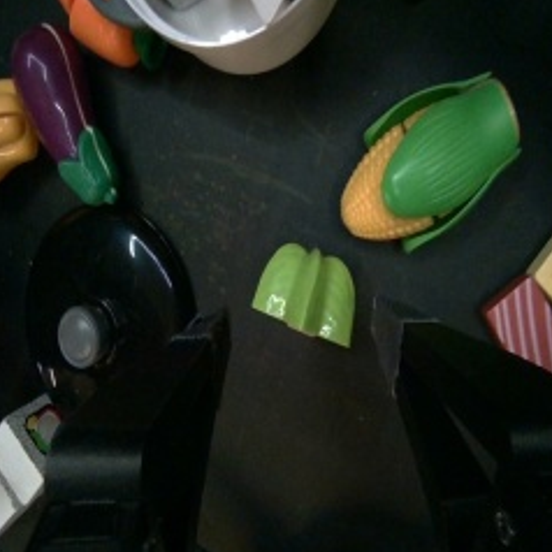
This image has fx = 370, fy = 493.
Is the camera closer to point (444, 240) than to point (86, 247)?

yep

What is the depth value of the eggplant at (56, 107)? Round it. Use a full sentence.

The z-distance from the camera to the eggplant at (56, 107) is 20 cm.

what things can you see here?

there's a toy corn, a toy eggplant, a green ribbed piece, a black lid, a light-coloured pot, an orange toy, a yellow toy, a red striped block and part of a white and grey object.

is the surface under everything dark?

yes, it's a dark, nearly black surface.

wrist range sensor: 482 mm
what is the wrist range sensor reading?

482 mm

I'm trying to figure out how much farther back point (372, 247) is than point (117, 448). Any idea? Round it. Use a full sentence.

Point (372, 247) sits deeper in the scene than point (117, 448), by 12 cm.

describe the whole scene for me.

a gripper's two black jaws reach in from the bottom over a dark surface, with a shiny green ribbed piece sitting just beyond the gap between them. toy vegetables and cookware are scattered around it, with corn in green husks at the upper right and a purple eggplant and a round black lid on the left. a pot is partly cut off at the top, and a red striped block pokes in at the right edge.

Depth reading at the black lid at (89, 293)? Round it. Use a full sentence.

The z-distance from the camera to the black lid at (89, 293) is 22 cm.

